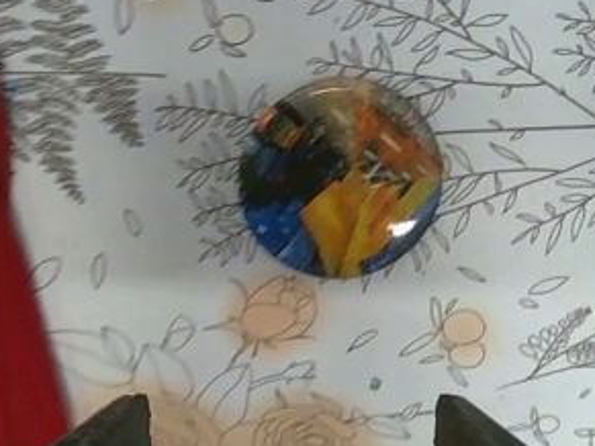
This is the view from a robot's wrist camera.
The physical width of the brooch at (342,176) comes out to 4 cm.
